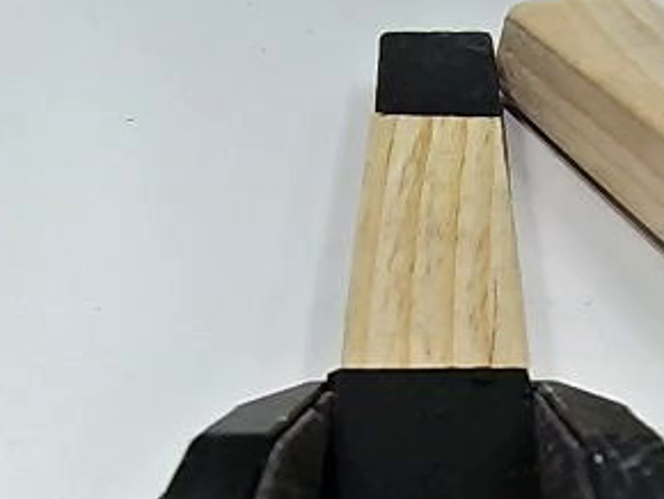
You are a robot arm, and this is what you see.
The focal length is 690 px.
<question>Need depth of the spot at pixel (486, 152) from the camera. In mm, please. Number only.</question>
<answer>135</answer>
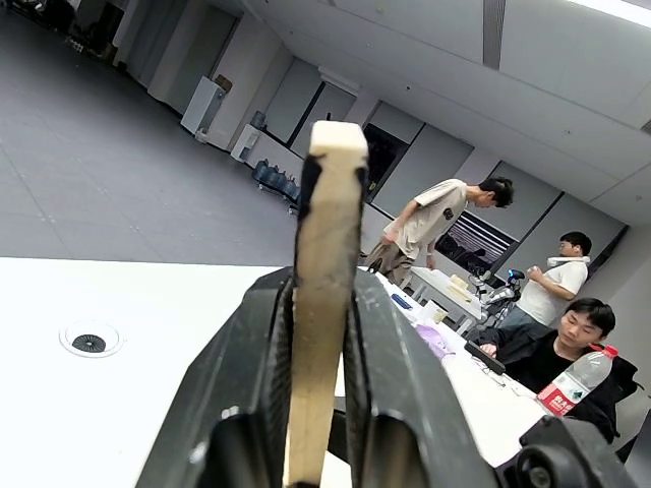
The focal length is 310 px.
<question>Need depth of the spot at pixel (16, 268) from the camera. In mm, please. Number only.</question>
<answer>347</answer>
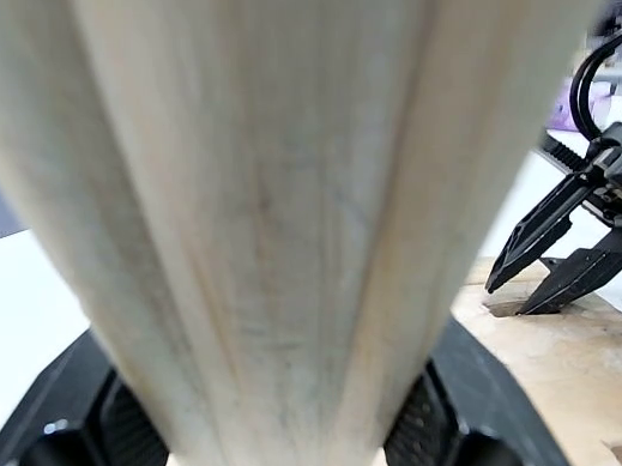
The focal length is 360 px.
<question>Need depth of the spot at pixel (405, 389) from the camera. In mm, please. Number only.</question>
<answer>62</answer>
